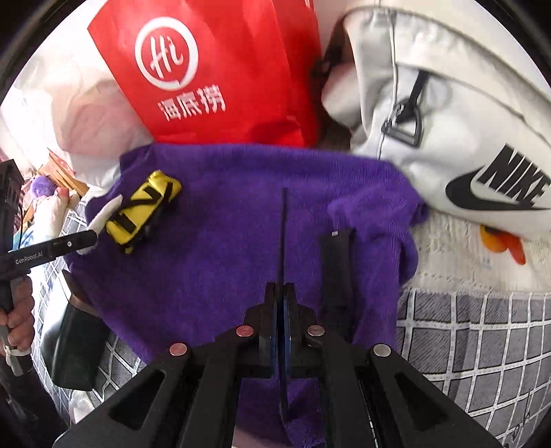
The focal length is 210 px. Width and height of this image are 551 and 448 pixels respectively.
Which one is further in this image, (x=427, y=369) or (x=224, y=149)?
(x=224, y=149)

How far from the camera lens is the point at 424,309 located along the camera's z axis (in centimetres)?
12.4

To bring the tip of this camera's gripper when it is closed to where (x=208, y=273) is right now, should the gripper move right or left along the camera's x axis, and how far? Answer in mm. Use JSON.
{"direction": "left", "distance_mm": 62}

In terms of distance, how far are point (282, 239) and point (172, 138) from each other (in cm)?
20.3

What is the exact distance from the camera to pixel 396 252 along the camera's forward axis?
119 mm

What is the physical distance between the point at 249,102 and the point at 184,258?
0.15 m

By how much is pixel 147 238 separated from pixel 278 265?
153 millimetres

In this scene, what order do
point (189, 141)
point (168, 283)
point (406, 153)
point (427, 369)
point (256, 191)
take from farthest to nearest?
point (189, 141)
point (256, 191)
point (168, 283)
point (406, 153)
point (427, 369)

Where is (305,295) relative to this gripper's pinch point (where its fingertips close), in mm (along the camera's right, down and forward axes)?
(17, 8, 20)

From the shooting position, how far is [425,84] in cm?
9.4

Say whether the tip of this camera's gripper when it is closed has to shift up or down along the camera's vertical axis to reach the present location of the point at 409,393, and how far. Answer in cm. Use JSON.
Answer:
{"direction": "down", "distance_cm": 1.6}

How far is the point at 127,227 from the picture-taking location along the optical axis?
0.19 meters

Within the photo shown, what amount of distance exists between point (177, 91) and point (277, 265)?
0.652 feet

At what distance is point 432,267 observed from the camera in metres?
0.14

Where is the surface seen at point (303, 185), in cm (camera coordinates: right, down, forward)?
(2.2, -4.6, 19.3)

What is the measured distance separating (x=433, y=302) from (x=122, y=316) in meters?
0.26

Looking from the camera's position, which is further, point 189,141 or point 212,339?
point 189,141

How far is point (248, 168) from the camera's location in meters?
0.21

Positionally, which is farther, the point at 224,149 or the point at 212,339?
the point at 224,149

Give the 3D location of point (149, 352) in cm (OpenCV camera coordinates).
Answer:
(-10.4, 9.4, 12.7)

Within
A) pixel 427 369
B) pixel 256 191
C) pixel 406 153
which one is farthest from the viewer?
pixel 256 191

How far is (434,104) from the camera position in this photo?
0.10 meters

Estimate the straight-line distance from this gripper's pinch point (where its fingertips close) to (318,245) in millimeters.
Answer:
56

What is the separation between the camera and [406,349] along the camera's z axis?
0.12m

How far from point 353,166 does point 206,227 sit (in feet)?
0.48

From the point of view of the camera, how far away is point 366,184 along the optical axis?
0.517 feet

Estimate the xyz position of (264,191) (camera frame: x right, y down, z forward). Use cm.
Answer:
(-1.4, -4.1, 20.2)
